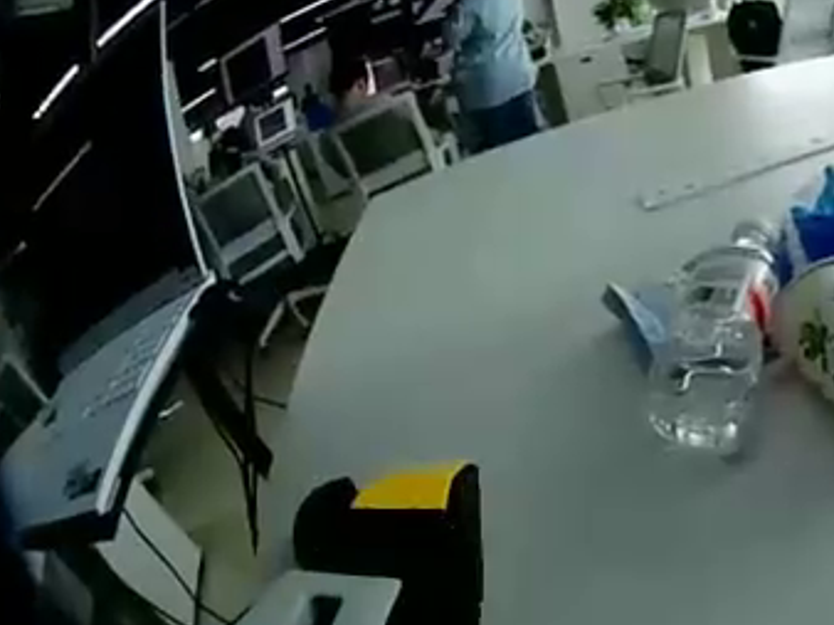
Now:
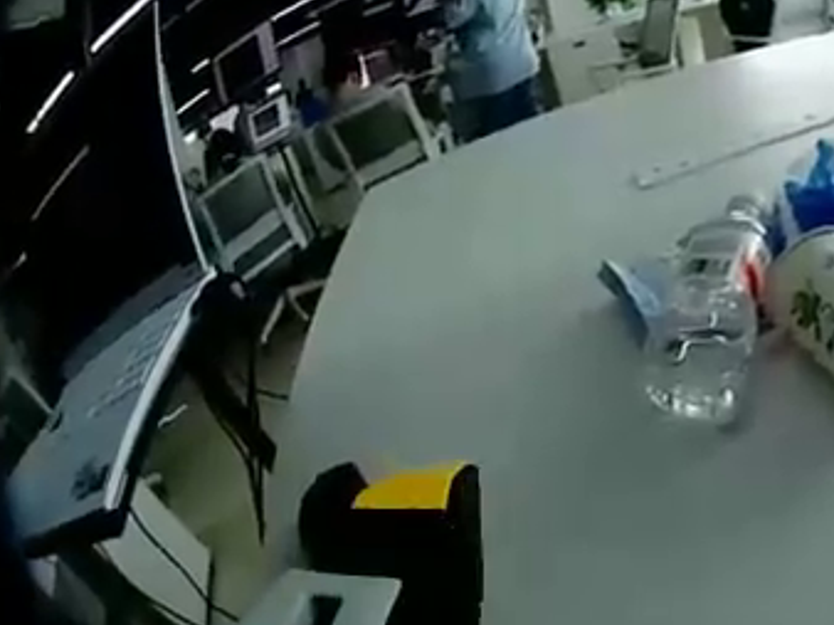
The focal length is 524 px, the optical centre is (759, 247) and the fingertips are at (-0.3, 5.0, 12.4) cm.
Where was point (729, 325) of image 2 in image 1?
[734, 354]
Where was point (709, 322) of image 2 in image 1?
[714, 352]
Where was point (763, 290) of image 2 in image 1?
[770, 319]
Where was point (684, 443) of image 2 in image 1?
[689, 470]
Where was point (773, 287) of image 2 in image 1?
[780, 317]
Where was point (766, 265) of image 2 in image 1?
[773, 294]
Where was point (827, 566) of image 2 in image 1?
[832, 599]
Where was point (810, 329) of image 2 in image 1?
[817, 361]
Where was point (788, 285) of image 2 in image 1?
[795, 315]
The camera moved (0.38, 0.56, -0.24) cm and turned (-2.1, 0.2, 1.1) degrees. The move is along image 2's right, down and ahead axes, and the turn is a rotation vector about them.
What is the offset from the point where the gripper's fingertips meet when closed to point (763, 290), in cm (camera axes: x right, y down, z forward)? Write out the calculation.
Match in image 1: (770, 319)
Lens distortion: small
Without the rotation = (770, 319) rotated by (2.1, -0.2, -1.1) degrees = (769, 299)
Disparity in y = 299 - 290 = 9 px, too small to triangulate
Depth by eye ~ 31.4 cm
Right of the camera = (x - centre x) * depth / focal length = (763 - 759) * 31.4 / 524 = 0.2 cm
Down from the camera = (y - centre y) * depth / focal length = (290 - 247) * 31.4 / 524 = 2.6 cm
Offset = (right, down, depth) - fingertips = (0.2, 2.6, 31.4) - (-0.3, 5.0, 12.4) = (0.5, -2.4, 19.0) cm
Would closing now pinch that exact spot? no
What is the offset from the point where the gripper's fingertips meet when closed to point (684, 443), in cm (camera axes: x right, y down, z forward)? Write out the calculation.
Match in image 1: (689, 470)
Lens distortion: too large to triangulate
Depth by eye ~ 27.3 cm
Right of the camera ~ -4.1 cm
Down from the camera ~ 10.8 cm
Offset = (right, down, depth) - fingertips = (-4.1, 10.8, 27.3) - (-0.3, 5.0, 12.4) = (-3.8, 5.8, 14.9) cm
Would closing now pinch that exact spot? no
